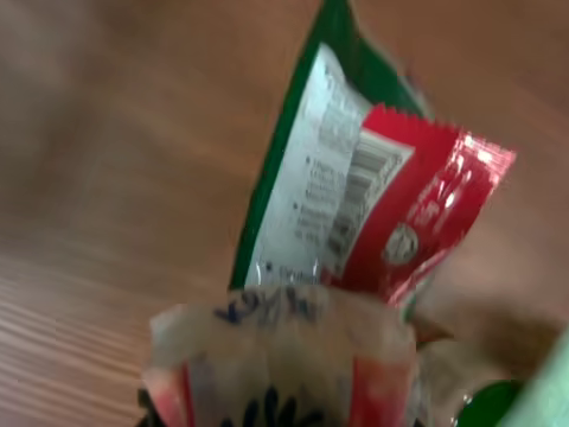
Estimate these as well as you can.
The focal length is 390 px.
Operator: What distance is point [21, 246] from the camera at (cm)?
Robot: Close to 21.6 cm.
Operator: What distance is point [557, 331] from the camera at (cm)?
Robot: Close to 31.7 cm.
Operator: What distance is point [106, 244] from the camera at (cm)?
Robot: Close to 22.6 cm.
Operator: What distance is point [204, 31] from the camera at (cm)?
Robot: Close to 22.3 cm.
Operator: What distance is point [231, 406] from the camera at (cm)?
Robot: Close to 6.0 cm.
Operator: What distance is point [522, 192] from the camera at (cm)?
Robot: Close to 28.9 cm.
